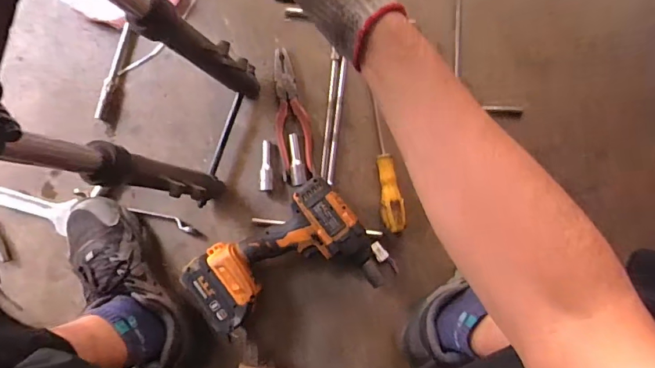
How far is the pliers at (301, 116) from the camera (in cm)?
67.0
